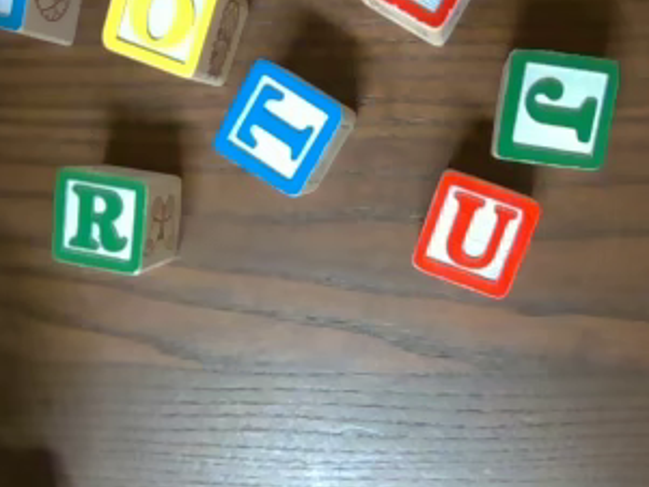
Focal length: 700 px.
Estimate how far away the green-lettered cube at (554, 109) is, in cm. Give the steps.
Real size ~ 3.1 cm
Opposite edges: (499, 102), (610, 117)
Apparent size = sqrt((610 - 499)**2 + (117 - 102)**2) = 112 px
Distance from the camera = focal length * real size / apparent size = 700 * 3.1 / 112 = 19.4 cm
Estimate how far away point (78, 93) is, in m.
0.241
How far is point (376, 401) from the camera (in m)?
0.252
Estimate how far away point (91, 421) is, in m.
0.268
